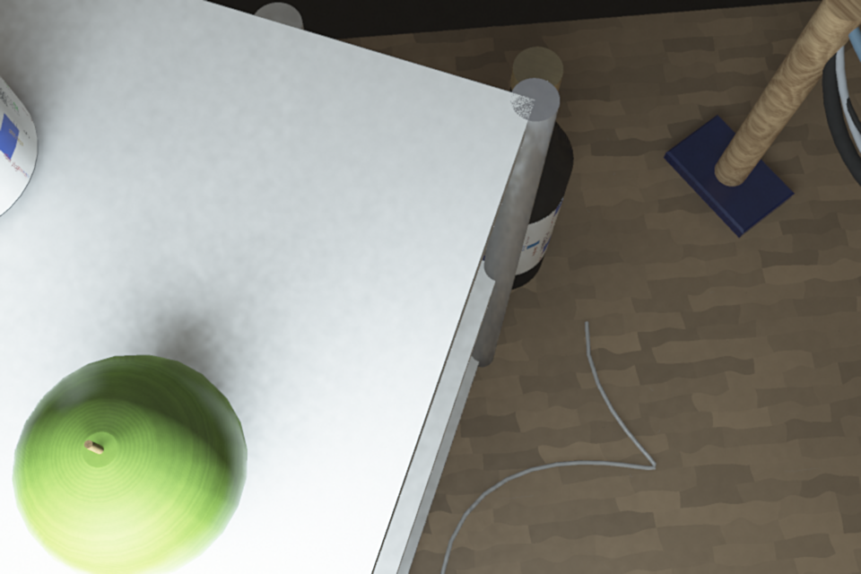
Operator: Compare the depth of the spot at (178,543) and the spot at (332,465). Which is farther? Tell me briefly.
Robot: The more distant is the spot at (332,465).
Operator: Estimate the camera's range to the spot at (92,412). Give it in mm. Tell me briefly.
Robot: Somewhere near 288 millimetres.
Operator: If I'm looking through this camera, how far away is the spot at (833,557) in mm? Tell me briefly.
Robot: It's about 755 millimetres away.
